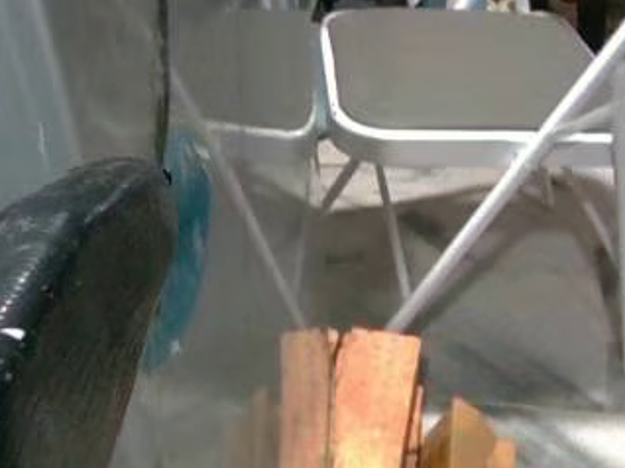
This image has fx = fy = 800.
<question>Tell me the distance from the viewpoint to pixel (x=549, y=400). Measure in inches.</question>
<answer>41.9 in.</answer>
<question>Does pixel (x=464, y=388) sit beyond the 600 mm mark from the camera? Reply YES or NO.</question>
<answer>YES.</answer>
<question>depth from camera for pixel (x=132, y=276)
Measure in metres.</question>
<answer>0.090 m.</answer>
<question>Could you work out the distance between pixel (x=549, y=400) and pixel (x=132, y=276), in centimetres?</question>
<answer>105.1 cm.</answer>
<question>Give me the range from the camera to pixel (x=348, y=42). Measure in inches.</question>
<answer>40.4 in.</answer>
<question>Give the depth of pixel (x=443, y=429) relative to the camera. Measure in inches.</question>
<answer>38.1 in.</answer>
